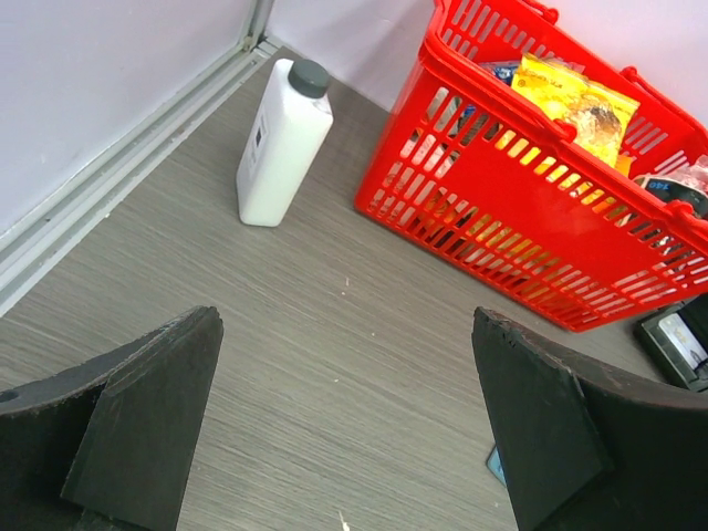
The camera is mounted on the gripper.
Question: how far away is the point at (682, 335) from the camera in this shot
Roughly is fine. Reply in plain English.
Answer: That's 29 inches.

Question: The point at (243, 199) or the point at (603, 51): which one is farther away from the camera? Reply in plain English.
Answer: The point at (603, 51) is more distant.

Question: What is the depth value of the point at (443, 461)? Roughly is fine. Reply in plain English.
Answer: Depth: 17 inches.

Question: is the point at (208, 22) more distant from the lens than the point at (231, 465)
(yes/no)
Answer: Yes.

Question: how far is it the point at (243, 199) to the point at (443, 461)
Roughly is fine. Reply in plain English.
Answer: It's about 13 inches.

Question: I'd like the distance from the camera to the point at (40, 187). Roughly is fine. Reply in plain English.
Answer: Estimated at 16 inches.

